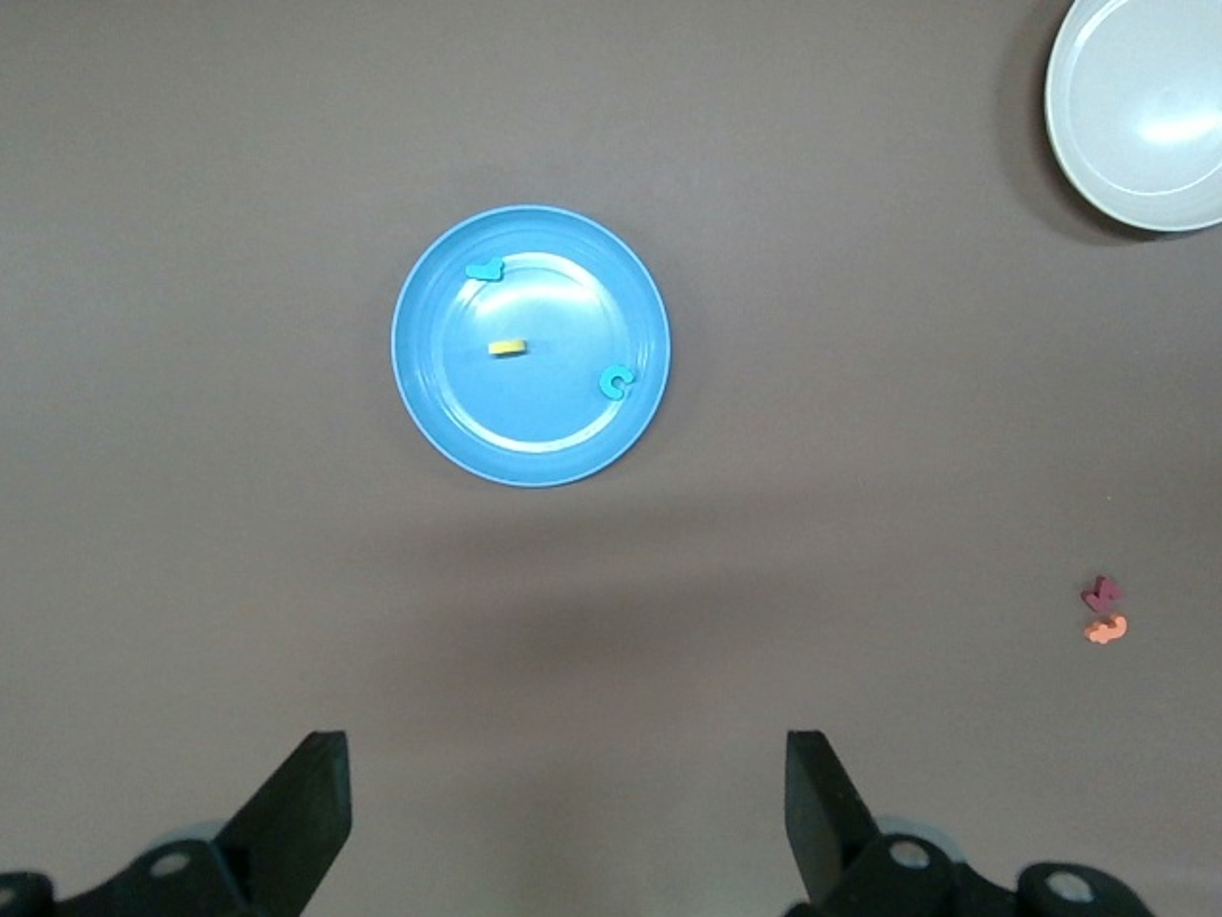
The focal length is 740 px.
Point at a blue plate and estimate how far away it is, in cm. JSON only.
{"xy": [527, 333], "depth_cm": 53.9}
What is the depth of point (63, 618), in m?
0.568
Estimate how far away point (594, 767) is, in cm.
59.9
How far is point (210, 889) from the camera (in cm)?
9.8
